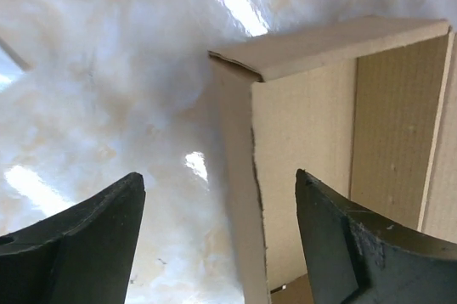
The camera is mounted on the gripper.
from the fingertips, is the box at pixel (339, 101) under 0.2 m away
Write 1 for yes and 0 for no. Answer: 1
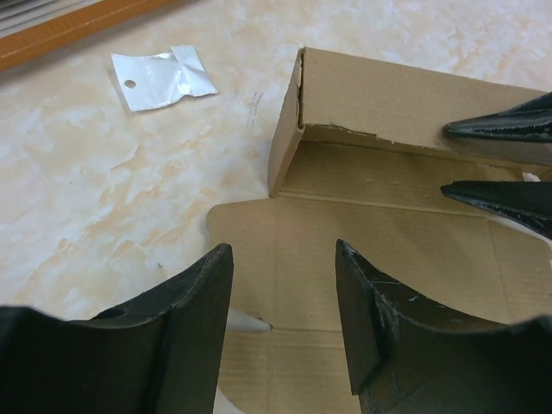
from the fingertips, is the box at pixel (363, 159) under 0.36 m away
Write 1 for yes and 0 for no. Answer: 1
